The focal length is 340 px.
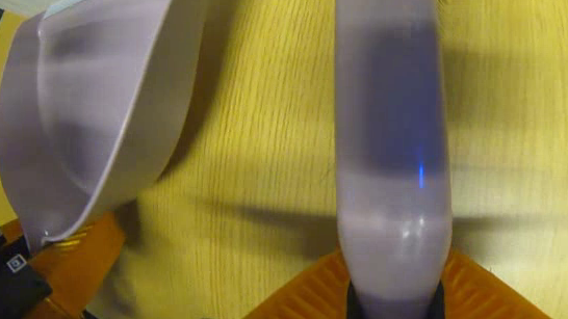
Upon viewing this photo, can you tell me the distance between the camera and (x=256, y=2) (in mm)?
181

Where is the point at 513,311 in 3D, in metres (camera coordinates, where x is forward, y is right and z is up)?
(0.075, 0.064, -0.057)

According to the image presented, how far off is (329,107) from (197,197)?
0.100 metres

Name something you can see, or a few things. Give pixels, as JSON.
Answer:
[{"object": "dustpan", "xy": [95, 87]}, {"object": "broom", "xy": [391, 102]}]

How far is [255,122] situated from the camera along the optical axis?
0.178m

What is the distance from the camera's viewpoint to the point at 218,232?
190 millimetres

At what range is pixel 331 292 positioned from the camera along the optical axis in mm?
106

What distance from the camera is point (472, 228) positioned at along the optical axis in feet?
0.429

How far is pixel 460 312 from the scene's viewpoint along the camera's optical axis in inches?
3.25

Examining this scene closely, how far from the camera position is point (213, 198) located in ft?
0.625

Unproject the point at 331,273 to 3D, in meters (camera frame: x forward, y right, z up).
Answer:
(0.118, 0.015, -0.049)

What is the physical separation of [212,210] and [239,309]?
7.1 cm

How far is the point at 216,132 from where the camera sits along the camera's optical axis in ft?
0.620
